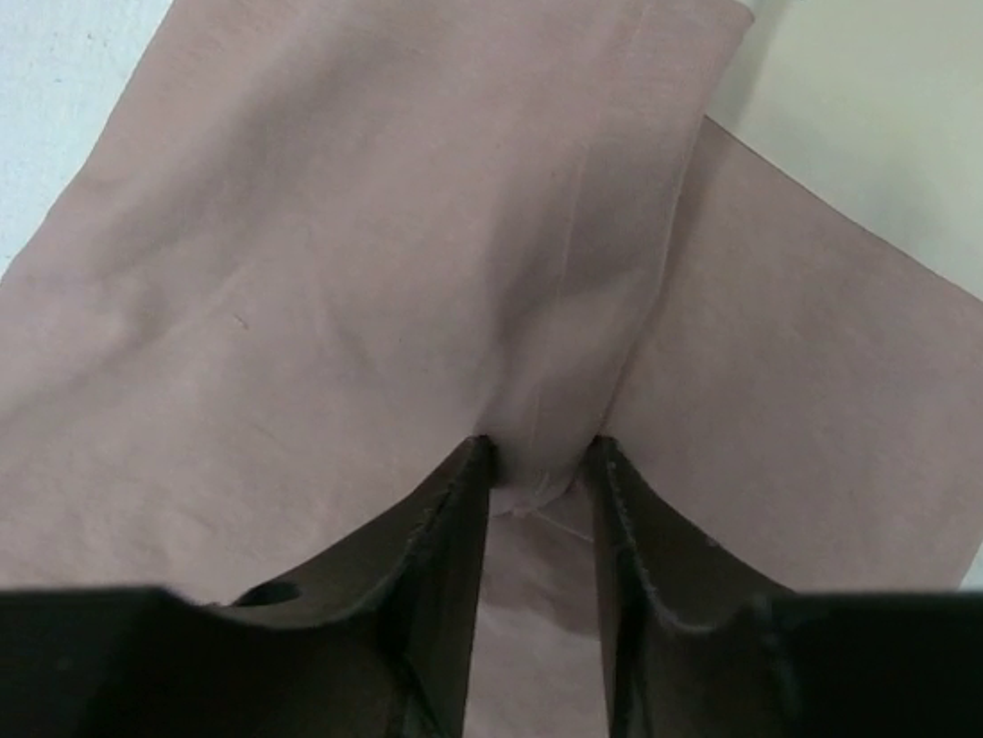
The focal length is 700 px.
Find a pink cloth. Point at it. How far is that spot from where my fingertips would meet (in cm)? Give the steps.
Where the fingertips would meet: at (544, 447), depth ≈ 14.8 cm
Pink cloth: at (359, 219), depth ≈ 14.6 cm
Ahead = object depth − fingertip depth = 14.6 − 14.8 = -0.2 cm
Right of the fingertips ≈ -3.9 cm
Down from the fingertips ≈ -4.8 cm
Total distance = √(ahead² + right² + down²) = √((-0.2)² + (-3.9)² + (-4.8)²) = 6.2 cm
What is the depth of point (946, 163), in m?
0.134
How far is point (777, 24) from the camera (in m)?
0.133
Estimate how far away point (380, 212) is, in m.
0.145
